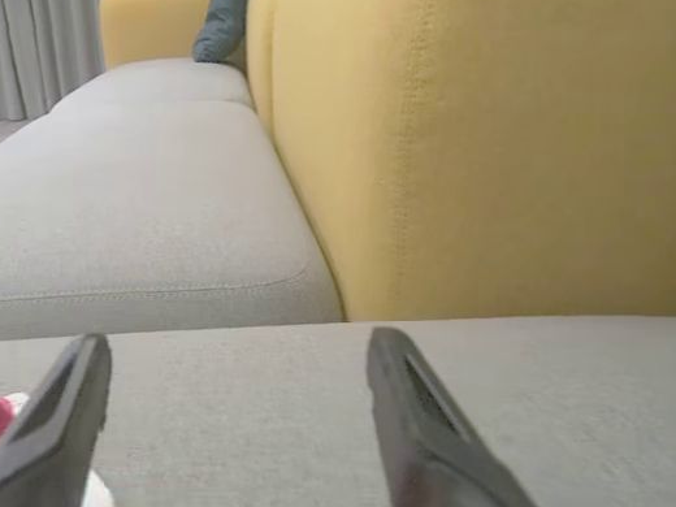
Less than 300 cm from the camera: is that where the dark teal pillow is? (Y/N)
Y
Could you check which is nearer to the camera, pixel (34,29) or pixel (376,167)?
pixel (376,167)
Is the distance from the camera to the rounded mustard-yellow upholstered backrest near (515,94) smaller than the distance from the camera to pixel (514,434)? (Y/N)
N
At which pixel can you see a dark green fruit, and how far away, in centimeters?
no dark green fruit in view
